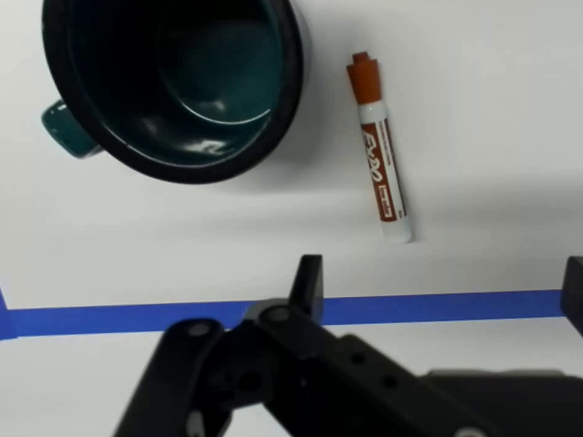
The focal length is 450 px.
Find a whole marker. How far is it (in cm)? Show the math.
Pixel: (381, 153)
Endpoints: (359, 52), (398, 242)
Span in the image = √((398 − 359)² + (242 − 52)²) = 194 px
Actual span ≈ 12.3 cm
Distance from the camera = focal length × actual span / span in the image = 450 × 12.3 / 194 = 28.5 cm
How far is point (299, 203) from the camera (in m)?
0.30
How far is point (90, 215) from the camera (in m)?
0.30
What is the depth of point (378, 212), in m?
0.30
